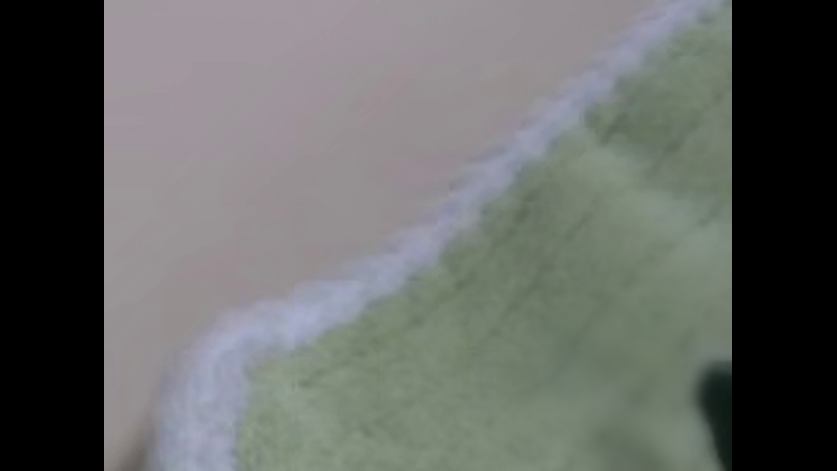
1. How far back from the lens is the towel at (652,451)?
4.2 inches
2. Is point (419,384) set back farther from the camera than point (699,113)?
no
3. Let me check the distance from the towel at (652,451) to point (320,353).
1.7 inches
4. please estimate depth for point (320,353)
4.5 inches
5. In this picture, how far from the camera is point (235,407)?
4.0 inches
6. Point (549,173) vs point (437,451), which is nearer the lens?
point (437,451)
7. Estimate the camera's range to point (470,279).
5.0 inches
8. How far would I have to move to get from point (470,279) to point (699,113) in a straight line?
2.0 inches
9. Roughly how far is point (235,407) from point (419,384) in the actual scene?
1.0 inches
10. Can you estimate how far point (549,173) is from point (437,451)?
2.1 inches
